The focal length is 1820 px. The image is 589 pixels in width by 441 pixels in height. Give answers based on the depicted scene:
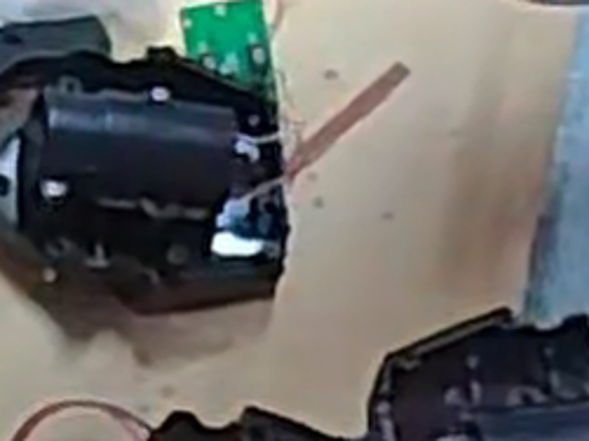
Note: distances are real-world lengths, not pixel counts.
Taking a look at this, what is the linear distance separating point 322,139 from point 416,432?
0.232 feet

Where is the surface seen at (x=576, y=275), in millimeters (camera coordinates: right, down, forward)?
(57, 11, 378)

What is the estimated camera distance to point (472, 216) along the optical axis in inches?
15.03

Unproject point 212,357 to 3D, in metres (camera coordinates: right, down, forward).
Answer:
(-0.016, 0.026, 0.349)

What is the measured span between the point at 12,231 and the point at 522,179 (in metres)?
0.109

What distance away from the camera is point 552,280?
0.378m

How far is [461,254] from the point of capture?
37.8cm

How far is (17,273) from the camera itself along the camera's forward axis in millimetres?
347

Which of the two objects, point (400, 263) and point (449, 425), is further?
point (400, 263)

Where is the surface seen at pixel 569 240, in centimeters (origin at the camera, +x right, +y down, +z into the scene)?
(5.6, 0.4, 38.2)

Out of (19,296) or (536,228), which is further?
(536,228)

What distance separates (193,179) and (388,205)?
44mm

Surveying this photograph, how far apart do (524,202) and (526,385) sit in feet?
0.175

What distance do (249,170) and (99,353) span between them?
4.8cm

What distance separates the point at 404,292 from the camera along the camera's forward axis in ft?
1.218

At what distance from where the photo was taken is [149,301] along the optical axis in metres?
0.349

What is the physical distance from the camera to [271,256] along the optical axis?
354 millimetres

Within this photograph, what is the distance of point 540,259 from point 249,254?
65mm

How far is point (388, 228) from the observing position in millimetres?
377

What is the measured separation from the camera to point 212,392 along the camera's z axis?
1.133ft
